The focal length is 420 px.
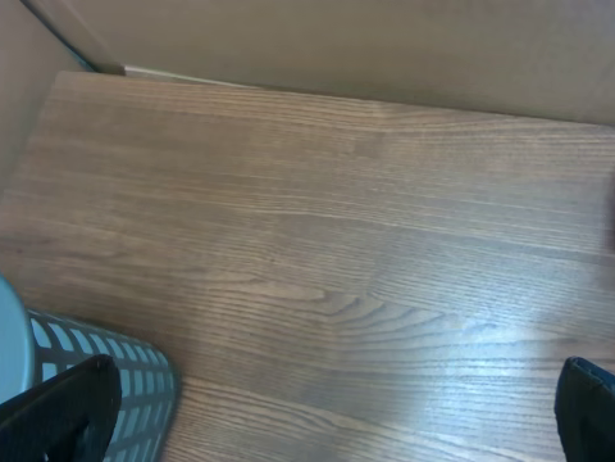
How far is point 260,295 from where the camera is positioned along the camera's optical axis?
0.49 m

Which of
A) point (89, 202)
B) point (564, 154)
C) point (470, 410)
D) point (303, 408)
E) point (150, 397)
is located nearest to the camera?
point (150, 397)

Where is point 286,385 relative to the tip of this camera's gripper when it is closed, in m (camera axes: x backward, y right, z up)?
(-0.359, -0.028, -0.134)

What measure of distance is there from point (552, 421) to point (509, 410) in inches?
14.99

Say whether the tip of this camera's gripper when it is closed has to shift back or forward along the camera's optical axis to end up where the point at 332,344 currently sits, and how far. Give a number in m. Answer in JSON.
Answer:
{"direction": "forward", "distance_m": 0.363}

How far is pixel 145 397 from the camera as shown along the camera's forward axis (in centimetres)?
37.7

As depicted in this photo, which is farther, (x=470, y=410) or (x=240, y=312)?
(x=240, y=312)

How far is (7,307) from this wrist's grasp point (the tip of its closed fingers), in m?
0.20

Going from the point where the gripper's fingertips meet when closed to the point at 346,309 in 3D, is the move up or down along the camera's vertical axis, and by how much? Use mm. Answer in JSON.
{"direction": "down", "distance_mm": 55}

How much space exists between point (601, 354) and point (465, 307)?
5.56 inches

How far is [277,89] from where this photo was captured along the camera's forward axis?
0.61 metres

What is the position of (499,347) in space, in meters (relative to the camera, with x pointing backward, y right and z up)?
(-0.424, 0.202, -0.122)

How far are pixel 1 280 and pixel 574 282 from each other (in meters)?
0.49

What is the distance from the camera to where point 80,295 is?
0.54 metres

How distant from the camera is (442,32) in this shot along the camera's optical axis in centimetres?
42.8

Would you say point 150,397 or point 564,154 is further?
point 564,154

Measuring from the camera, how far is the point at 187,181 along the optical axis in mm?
557

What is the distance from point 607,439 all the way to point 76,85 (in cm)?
74.8

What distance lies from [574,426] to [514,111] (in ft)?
1.66

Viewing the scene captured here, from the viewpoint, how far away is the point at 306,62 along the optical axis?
21.05 inches

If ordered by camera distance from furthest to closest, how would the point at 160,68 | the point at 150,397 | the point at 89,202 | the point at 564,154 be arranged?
the point at 160,68, the point at 89,202, the point at 564,154, the point at 150,397

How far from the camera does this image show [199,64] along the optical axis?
0.61 meters

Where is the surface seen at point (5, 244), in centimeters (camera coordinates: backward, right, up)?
(-58.0, -40.4, -1.8)

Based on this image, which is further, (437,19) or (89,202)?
(89,202)

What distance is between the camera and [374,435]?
42.2 cm

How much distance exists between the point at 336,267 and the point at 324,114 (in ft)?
0.68

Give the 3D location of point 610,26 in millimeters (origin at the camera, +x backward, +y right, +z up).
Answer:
(-362, 278, 188)
